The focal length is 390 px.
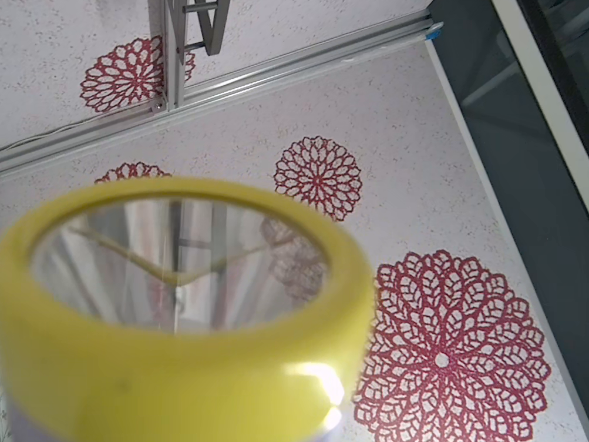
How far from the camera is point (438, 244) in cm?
90.4

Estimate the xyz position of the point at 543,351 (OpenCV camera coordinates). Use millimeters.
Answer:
(451, 243, 922)

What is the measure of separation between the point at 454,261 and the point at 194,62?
620mm

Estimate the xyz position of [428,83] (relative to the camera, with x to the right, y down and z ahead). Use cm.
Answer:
(25.4, -26.1, 96.9)

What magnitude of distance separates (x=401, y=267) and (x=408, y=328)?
110mm

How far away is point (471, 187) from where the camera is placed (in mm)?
951

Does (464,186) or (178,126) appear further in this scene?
(464,186)

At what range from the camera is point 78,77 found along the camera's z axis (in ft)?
1.862

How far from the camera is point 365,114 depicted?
0.911m

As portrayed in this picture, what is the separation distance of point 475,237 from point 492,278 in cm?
8.2

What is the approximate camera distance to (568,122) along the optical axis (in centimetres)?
217.2

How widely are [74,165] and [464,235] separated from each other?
30.95 inches

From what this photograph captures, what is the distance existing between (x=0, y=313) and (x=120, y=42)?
60.7 centimetres

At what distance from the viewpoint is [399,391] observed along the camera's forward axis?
2.689 feet

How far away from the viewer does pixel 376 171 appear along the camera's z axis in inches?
35.23

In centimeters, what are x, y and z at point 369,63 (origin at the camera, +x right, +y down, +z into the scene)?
(13.6, -30.3, 93.6)

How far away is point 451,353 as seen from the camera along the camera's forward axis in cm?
86.6

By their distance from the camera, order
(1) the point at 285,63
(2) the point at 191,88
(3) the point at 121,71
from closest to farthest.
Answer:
(3) the point at 121,71 → (2) the point at 191,88 → (1) the point at 285,63

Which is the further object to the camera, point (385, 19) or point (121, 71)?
point (385, 19)

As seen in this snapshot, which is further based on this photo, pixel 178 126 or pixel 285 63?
pixel 285 63

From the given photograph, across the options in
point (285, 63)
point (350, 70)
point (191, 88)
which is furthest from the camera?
point (350, 70)

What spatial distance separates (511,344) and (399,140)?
0.430 meters

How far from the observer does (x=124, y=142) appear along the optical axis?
73.5 cm
